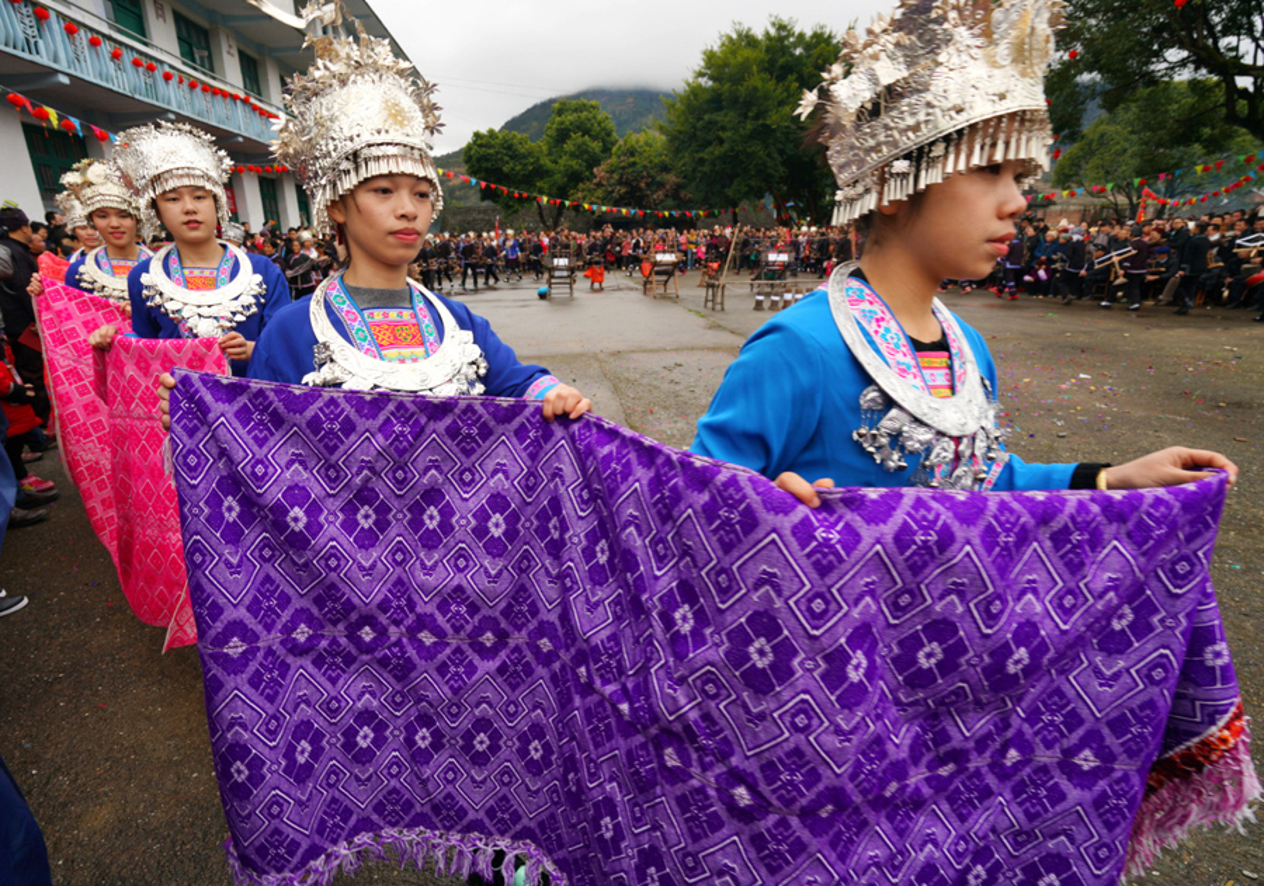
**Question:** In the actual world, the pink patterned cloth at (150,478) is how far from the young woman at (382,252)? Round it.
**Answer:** Roughly 3 feet.

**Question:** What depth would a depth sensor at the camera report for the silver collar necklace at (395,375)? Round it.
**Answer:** It's 4 feet away.

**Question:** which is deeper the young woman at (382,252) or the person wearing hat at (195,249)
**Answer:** The person wearing hat is more distant.

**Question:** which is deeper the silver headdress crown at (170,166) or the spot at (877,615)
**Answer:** It's the silver headdress crown at (170,166).

